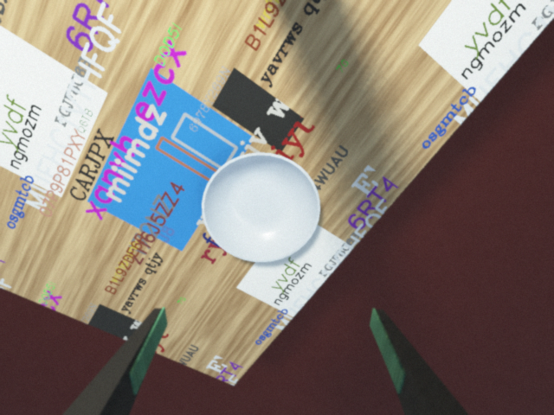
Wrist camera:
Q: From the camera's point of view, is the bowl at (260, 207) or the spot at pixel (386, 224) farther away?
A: Looks like the spot at pixel (386, 224).
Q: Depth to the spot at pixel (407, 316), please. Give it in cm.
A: 126.7 centimeters.
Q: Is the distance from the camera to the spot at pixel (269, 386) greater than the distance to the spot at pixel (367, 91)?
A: Yes.
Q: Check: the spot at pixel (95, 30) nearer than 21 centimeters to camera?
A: No.
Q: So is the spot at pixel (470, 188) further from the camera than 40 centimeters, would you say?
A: Yes.
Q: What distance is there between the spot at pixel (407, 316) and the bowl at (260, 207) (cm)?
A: Looks like 116.9 centimeters.
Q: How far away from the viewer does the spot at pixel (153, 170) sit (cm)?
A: 36.8 centimeters, roughly.
